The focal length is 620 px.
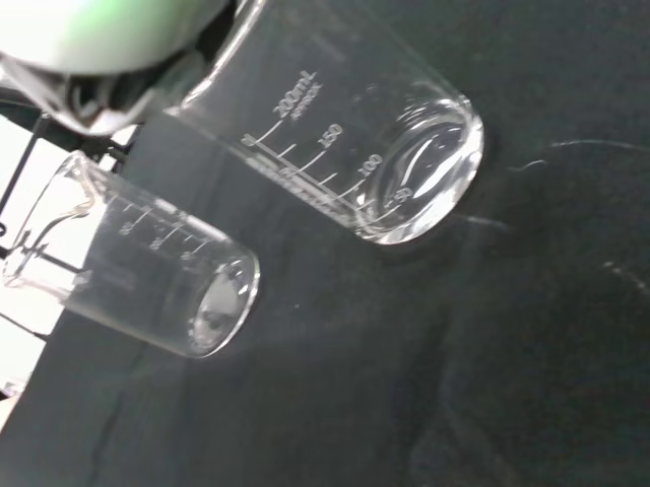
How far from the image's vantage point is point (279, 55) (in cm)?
17.3

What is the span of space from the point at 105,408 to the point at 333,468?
225 mm

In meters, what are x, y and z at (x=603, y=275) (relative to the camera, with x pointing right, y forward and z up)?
(0.069, 0.156, -0.008)

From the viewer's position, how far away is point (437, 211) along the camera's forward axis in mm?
212

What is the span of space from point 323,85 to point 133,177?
46.1 centimetres

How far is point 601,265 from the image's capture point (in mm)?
158

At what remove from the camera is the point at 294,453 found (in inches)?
8.58

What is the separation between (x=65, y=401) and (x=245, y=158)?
317 mm

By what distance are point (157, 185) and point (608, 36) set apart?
1.321 ft

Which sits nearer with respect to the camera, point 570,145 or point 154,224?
point 570,145

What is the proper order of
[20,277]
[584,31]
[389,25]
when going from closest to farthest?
[584,31], [20,277], [389,25]

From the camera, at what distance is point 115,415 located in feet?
1.178

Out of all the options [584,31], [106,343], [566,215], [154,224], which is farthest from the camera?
[106,343]

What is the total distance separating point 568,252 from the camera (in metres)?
0.168

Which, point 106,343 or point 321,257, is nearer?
point 321,257

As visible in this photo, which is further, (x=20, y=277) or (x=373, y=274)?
(x=20, y=277)

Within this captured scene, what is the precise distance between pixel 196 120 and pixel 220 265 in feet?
0.442

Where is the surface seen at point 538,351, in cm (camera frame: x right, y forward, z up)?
(5.4, 16.0, -2.7)

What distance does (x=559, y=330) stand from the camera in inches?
6.25

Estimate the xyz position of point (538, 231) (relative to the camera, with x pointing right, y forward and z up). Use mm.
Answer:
(61, 179, 4)

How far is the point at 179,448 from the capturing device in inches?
11.15

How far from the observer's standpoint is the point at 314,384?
0.748 feet

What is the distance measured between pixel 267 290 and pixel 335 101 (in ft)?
0.419
